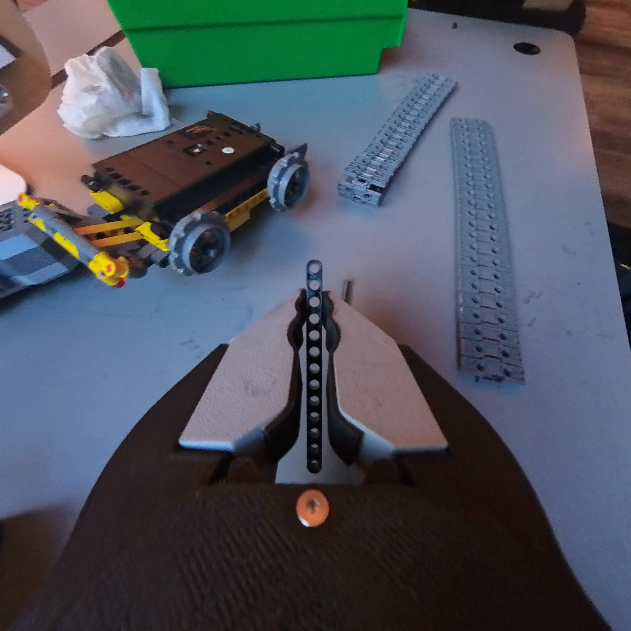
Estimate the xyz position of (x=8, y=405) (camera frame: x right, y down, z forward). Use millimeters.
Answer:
(-181, 53, 160)

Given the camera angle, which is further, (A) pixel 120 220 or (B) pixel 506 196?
(B) pixel 506 196

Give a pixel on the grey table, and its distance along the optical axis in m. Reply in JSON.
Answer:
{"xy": [80, 380], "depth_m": 0.167}

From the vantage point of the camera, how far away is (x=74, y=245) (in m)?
0.144

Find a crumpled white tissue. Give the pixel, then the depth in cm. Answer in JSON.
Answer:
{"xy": [111, 96], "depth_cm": 25.3}

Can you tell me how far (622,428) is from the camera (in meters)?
0.160

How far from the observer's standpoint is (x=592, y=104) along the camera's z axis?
1.547m

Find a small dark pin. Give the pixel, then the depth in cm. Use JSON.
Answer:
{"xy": [348, 289], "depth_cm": 20.0}

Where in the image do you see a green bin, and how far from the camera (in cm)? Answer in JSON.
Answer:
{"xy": [265, 40], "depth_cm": 28.9}

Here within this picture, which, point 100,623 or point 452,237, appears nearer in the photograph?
point 100,623

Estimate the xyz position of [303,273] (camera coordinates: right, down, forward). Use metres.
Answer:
(-0.009, -0.031, 0.205)

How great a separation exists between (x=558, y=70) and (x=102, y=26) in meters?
0.614

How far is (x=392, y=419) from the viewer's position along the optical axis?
0.070 m

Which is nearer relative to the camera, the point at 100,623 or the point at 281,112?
the point at 100,623

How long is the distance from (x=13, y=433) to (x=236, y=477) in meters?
0.185

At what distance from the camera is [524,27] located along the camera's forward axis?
1.310ft

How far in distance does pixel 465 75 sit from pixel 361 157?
0.760ft

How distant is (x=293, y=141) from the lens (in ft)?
0.903

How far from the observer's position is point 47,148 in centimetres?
26.4

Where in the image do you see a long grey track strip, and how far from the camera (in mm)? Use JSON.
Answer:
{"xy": [482, 250], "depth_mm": 210}

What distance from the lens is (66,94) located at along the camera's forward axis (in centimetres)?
25.3

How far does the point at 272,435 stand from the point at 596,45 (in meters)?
3.238
